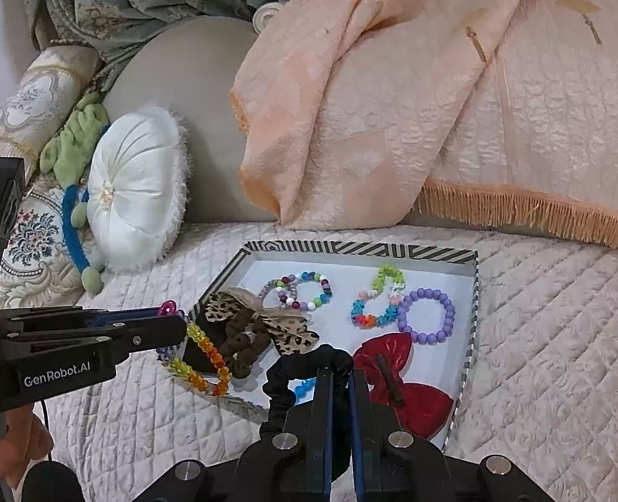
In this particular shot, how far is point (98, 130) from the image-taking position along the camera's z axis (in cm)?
75.1

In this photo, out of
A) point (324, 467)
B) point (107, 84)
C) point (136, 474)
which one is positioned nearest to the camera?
point (324, 467)

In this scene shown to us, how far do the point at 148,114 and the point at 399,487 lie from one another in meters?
0.755

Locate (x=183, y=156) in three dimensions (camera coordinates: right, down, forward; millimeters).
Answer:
(-255, -199, 584)

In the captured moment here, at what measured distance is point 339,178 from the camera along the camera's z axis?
459 mm

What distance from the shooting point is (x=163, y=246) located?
0.598 m

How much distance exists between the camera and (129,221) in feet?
1.896

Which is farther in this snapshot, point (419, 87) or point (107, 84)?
point (107, 84)

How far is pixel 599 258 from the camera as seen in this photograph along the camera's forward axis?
0.931 feet

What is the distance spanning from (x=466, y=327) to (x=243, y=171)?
403 mm

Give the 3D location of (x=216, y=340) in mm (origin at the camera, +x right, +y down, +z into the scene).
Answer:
(-108, 100, 338)

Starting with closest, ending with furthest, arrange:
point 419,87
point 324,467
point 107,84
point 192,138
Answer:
point 324,467
point 419,87
point 192,138
point 107,84

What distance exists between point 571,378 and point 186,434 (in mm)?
391

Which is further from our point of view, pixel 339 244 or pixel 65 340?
pixel 339 244

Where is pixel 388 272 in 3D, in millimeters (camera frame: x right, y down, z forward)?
(95, 25, 368)

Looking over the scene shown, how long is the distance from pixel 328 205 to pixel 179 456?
0.401 metres

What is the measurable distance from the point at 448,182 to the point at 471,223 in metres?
0.064

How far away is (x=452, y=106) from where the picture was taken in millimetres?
309

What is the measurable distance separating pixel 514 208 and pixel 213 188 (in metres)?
0.586

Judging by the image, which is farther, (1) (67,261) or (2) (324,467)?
(1) (67,261)

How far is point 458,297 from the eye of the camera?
1.017 ft

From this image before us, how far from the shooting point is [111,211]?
61.0 cm

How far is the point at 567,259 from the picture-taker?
11.89 inches
